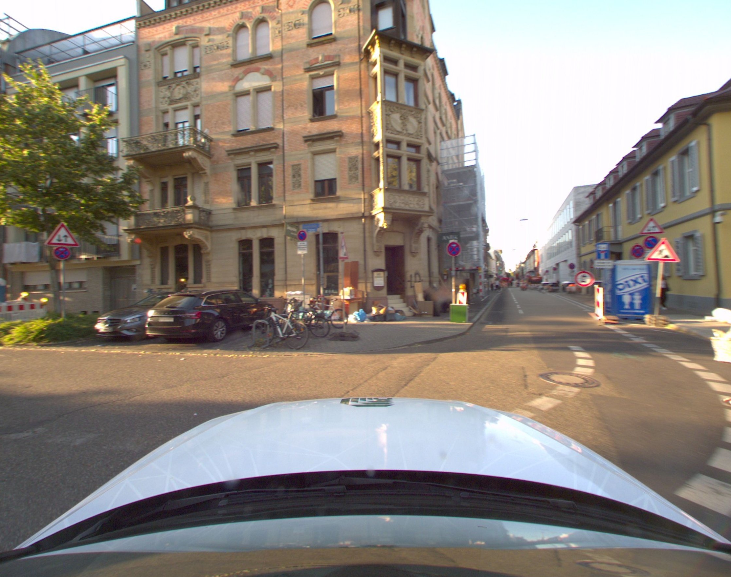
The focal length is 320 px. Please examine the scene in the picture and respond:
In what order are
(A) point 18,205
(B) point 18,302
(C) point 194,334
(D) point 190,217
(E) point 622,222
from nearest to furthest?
(C) point 194,334 < (A) point 18,205 < (D) point 190,217 < (B) point 18,302 < (E) point 622,222

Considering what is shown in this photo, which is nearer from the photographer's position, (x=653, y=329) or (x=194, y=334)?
(x=194, y=334)

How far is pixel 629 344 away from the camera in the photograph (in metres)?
7.70

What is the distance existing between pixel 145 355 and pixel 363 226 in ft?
30.5

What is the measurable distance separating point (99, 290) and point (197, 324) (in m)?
14.4

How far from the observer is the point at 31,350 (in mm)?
8905

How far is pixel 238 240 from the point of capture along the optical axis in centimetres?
1588

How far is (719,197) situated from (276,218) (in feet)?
58.9

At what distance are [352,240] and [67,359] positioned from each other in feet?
32.8

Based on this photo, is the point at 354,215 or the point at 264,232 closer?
the point at 354,215

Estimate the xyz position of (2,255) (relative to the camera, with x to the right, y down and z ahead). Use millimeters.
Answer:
(-22610, -2046, 19481)

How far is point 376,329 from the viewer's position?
1059cm

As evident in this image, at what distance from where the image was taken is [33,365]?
22.9 ft

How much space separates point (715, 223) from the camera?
12.3 meters

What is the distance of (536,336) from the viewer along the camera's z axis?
9015 millimetres

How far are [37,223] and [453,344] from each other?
14.5 metres

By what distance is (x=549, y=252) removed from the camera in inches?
2539

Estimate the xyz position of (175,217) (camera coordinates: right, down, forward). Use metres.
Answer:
(-9.30, -3.43, 15.31)

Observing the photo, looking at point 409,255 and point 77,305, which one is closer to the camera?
point 409,255

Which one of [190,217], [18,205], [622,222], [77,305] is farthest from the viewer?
[622,222]

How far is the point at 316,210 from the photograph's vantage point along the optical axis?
1459cm

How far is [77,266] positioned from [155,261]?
5.71 meters

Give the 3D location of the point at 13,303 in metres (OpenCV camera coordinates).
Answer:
(-18.39, 0.78, 16.45)
